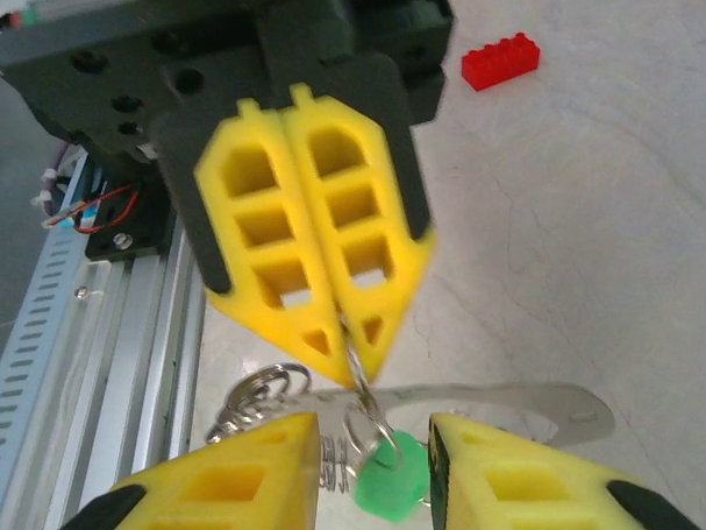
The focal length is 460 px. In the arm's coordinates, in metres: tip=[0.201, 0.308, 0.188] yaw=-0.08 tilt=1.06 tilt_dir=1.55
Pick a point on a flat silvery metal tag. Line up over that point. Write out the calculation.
Flat silvery metal tag: at (512, 404)
Where the gripper would land: (409, 521)
Gap right in the picture ≈ 0.063 m
Gap up in the picture ≈ 0.057 m
Picture right, in the arm's axes = (cos(yaw), sin(yaw)) = (cos(-0.08), sin(-0.08)) = (0.997, -0.080)
Picture up, in the arm's axes = (-sin(yaw), cos(yaw)) = (0.080, 0.997)
Move = gap right × picture right + gap up × picture up = 0.063 × (0.997, -0.080) + 0.057 × (0.080, 0.997) = (0.067, 0.052) m
Target = tip + move = (0.201, 0.308) + (0.067, 0.052) = (0.268, 0.360) m
Distance to move = √(0.067² + 0.052²) = 0.085 m
Lined up to begin with (within 0.02 m)? 0.085 ≥ 0.02, so no
